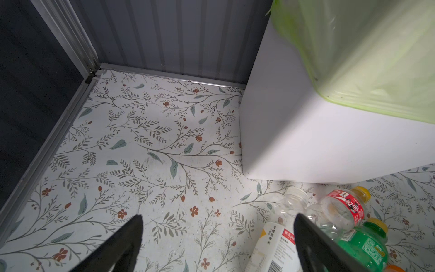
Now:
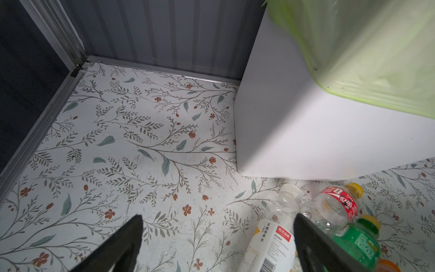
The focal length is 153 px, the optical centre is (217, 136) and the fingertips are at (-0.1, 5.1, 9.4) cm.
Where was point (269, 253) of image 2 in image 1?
[276, 256]
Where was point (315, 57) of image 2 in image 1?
[315, 68]
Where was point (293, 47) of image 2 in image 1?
[295, 57]
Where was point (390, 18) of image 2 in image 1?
[381, 37]
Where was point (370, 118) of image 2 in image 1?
[371, 124]
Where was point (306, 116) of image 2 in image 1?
[308, 122]
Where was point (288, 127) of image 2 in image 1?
[291, 132]
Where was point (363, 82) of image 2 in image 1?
[361, 92]
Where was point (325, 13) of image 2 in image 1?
[324, 29]
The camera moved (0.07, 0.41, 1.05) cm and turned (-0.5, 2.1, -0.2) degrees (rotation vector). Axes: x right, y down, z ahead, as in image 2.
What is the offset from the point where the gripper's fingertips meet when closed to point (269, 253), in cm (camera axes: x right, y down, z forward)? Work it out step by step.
Same point in image 1: (276, 256)
Lens distortion: small
Corrected for the turn = (276, 256) rotated by (0.5, -2.1, 0.2) degrees = (269, 252)
Parallax in y = 252 - 253 = -1 px, too small to triangulate
Estimated depth ≈ 21.7 cm
Right of the camera ≈ 7.3 cm
Down from the camera ≈ 15.6 cm
From the fingertips = (right, down, depth) - fingertips = (7.3, 15.6, 21.7) - (-0.1, 5.1, 9.4) = (7.4, 10.5, 12.3) cm
Between the fingers? no
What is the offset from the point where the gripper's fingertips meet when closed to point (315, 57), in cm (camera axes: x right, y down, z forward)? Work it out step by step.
Same point in image 1: (315, 68)
Lens distortion: small
Corrected for the turn = (315, 68) rotated by (0.5, -2.1, 0.2) degrees = (308, 68)
Parallax in y = 68 - 57 = 11 px
Pixels from centre = 68 - 136 = -68 px
Depth = (focal length · move down - pixels from centre · move ahead) / parallax = (153 · 0.41 - (-68) · 1.05) / 11 = (62.73 - (-71.4)) / 11 = 134.13 / 11 = 12.2 cm
Right of the camera ≈ 7.8 cm
Down from the camera ≈ -5.9 cm
From the fingertips = (right, down, depth) - fingertips = (7.8, -5.9, 12.2) - (-0.1, 5.1, 9.4) = (7.9, -11.0, 2.8) cm
Between the fingers? no
